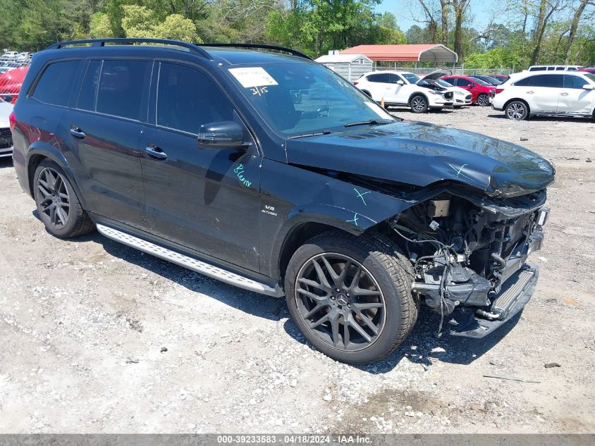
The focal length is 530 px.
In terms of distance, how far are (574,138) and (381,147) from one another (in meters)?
13.3

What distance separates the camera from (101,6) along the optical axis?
80.0 m

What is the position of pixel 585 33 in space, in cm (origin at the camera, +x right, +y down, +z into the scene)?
(2751, -1811, 5061)

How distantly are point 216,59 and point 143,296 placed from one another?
207 cm

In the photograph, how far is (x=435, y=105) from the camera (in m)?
21.9

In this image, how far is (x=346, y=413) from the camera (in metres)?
3.10

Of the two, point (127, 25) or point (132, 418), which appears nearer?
point (132, 418)

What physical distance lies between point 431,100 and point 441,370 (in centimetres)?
1973

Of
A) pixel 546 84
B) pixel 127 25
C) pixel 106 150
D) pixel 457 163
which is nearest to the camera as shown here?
pixel 457 163

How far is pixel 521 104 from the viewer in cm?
1921

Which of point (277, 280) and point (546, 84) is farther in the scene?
point (546, 84)

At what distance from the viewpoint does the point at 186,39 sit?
1987 inches

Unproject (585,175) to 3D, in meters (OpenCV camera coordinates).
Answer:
(5.09, -0.84, 9.37)

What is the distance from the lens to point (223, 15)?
56.1 meters

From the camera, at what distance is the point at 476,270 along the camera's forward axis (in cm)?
345

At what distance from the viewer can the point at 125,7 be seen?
56.2 meters

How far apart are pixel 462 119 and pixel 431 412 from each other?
60.4 feet

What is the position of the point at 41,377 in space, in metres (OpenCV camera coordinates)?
(-1.65, 1.00, 3.42)

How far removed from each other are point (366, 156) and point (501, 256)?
1185mm

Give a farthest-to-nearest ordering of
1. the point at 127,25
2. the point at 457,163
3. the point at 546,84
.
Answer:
the point at 127,25 > the point at 546,84 > the point at 457,163

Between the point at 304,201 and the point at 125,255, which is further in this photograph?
the point at 125,255

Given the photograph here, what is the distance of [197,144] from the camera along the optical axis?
3.58 metres

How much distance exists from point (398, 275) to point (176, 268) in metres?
2.63
